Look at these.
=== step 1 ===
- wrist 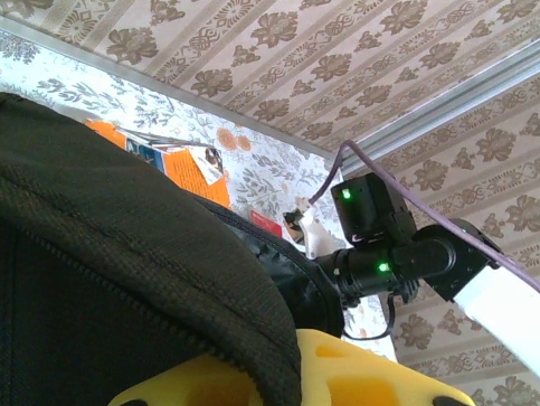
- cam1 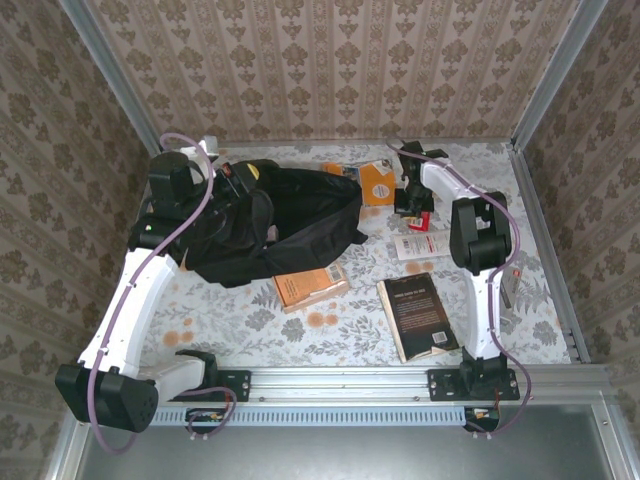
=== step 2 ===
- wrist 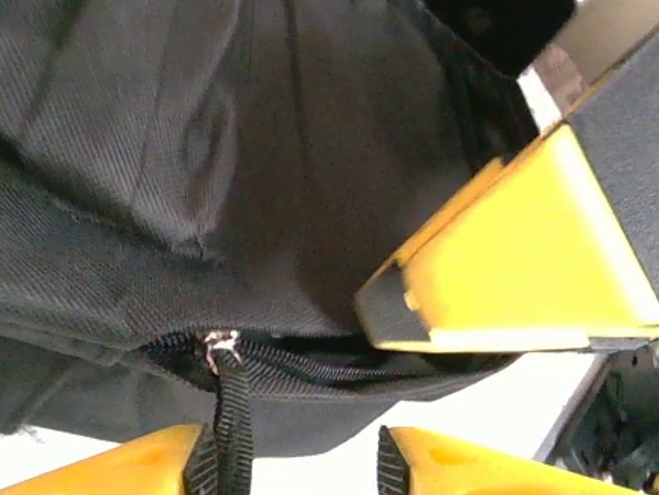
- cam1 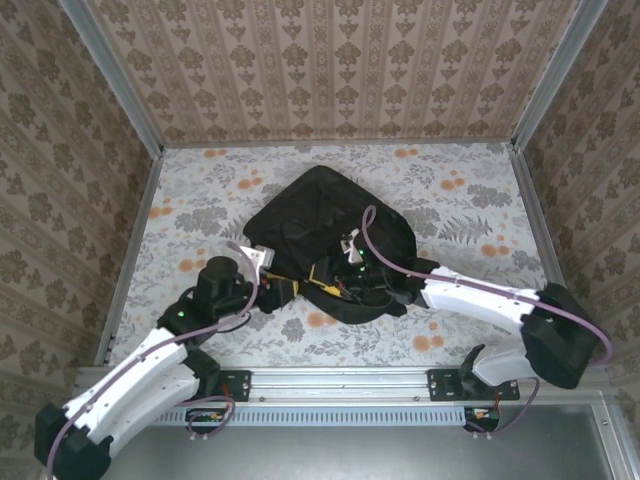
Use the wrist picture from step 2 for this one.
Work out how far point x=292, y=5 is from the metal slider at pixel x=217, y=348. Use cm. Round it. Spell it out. Eighteen centimetres
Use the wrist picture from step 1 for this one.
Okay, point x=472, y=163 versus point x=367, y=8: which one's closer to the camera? Point x=367, y=8
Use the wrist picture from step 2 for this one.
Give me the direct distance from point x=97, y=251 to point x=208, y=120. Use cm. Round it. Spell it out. Four centimetres
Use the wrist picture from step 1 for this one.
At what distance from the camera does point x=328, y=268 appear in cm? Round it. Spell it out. Forty-eight centimetres
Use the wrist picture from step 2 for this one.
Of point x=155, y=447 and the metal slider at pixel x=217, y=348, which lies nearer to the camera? Point x=155, y=447
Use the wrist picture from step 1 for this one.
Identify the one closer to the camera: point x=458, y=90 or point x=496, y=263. Point x=496, y=263
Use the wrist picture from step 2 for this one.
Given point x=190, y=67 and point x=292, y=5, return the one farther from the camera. Point x=292, y=5
